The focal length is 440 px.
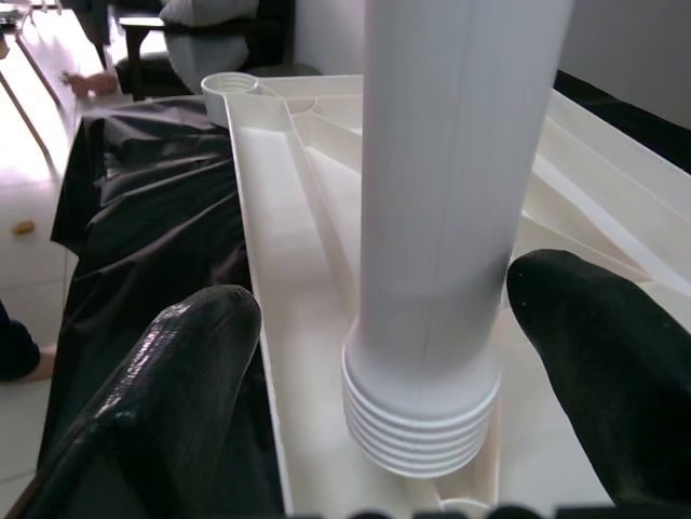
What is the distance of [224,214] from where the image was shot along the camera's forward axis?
260 millimetres

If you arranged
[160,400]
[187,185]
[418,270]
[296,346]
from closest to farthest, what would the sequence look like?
[160,400], [418,270], [296,346], [187,185]

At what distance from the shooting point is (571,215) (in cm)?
26.1

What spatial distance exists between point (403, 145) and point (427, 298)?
0.107 feet

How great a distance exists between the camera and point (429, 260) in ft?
0.28

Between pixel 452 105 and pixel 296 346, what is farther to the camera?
pixel 296 346

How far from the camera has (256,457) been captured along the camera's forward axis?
0.15 meters

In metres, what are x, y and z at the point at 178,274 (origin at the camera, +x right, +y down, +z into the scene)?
(-0.085, 0.011, 0.221)

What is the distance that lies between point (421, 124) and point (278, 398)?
12.5 cm

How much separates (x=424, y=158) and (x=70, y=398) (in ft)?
0.54

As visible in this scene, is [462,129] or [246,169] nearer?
[462,129]

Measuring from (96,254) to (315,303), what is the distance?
11.9cm

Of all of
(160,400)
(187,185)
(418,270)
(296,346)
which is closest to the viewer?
(160,400)

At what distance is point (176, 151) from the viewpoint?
1.035 ft

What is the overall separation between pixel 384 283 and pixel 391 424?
3.5 cm

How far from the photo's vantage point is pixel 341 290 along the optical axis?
21.0 cm

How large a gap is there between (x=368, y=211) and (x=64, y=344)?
162 millimetres

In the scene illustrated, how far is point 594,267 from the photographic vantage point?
85 mm

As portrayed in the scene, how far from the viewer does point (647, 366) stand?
2.47 inches

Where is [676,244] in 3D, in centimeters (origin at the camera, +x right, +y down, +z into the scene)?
(17.8, -0.4, 23.3)

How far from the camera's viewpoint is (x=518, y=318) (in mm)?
93

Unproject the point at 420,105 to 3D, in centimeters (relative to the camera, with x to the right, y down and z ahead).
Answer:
(1.2, -2.4, 7.2)

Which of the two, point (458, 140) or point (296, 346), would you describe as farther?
point (296, 346)
